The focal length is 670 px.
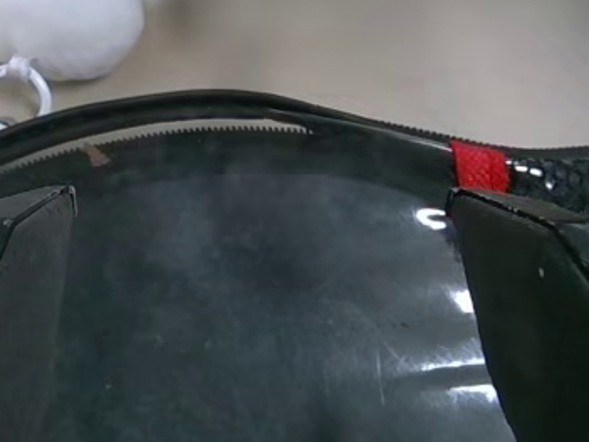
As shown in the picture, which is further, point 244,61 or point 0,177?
point 244,61

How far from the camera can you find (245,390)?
0.441 ft

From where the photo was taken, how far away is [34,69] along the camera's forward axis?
17.9 centimetres

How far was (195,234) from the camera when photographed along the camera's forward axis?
5.95 inches

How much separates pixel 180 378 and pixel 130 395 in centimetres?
1.0

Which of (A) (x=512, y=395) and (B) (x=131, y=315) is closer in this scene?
(A) (x=512, y=395)

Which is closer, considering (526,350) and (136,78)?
(526,350)

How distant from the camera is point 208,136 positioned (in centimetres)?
15.7

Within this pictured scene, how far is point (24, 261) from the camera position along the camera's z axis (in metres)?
0.08

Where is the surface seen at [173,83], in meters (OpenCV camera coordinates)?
(-0.035, -0.039, 0.184)

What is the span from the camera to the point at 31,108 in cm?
17.6

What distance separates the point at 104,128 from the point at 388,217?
0.227ft

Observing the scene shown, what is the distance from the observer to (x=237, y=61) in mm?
192

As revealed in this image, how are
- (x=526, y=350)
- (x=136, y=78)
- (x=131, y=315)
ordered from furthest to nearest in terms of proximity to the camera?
1. (x=136, y=78)
2. (x=131, y=315)
3. (x=526, y=350)

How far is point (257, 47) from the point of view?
0.642ft

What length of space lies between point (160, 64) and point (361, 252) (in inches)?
3.25

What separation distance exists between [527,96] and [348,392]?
10.5 cm

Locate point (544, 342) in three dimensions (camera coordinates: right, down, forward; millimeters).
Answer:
(28, 14, 82)

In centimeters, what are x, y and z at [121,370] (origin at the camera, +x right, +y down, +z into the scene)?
(-3.5, 3.0, 13.4)

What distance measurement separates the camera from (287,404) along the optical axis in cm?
13.4

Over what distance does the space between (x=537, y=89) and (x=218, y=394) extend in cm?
12.7

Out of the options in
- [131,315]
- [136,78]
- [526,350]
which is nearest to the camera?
[526,350]

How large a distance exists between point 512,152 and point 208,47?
91 millimetres
